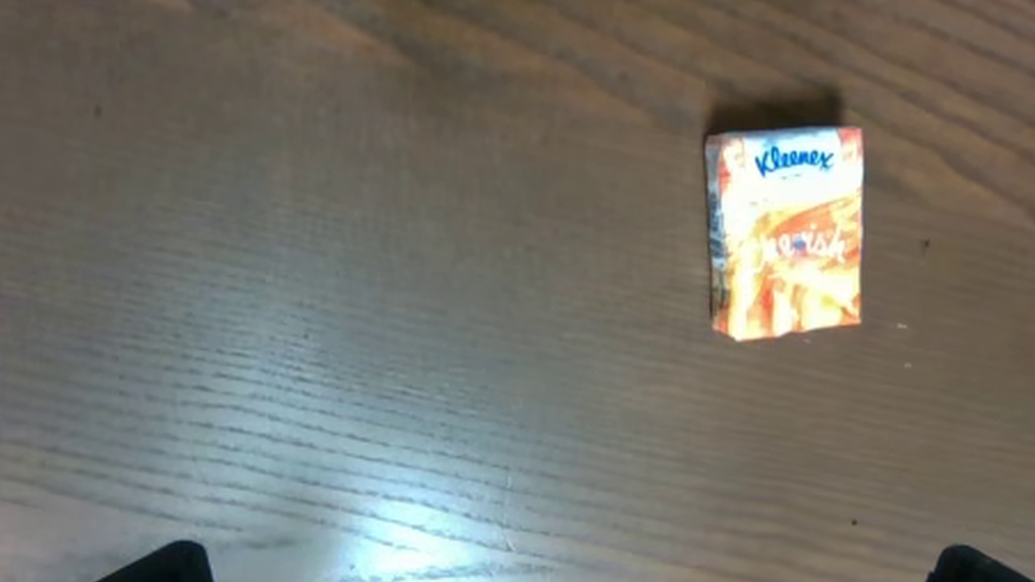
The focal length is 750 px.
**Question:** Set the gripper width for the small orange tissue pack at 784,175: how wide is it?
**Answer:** 0.057 m or so.

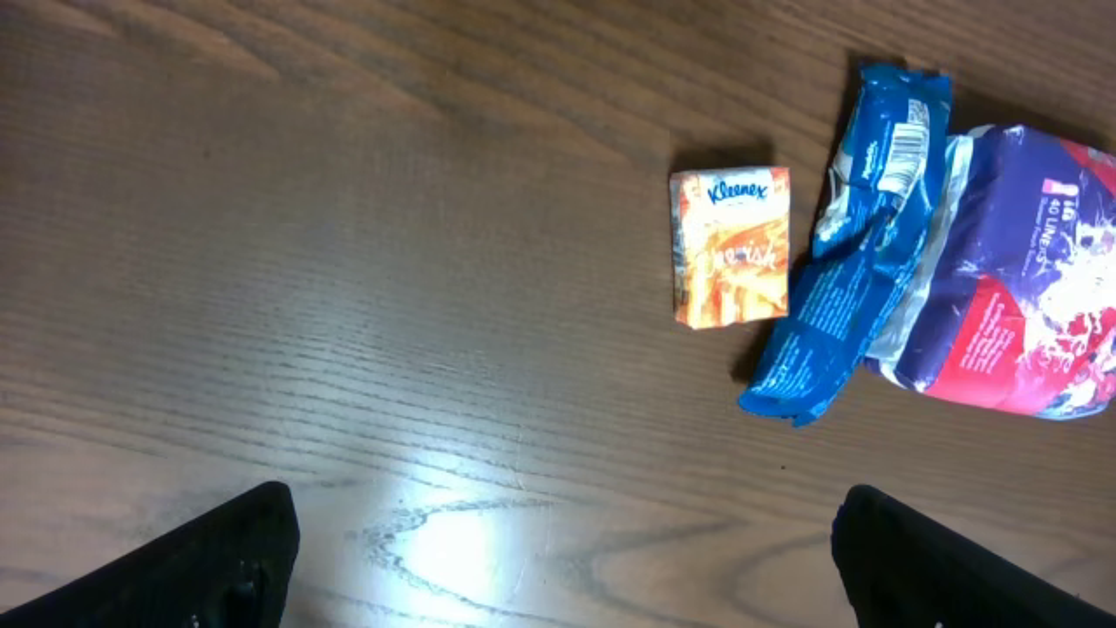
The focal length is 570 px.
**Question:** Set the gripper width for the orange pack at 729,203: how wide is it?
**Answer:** 0.055 m or so.

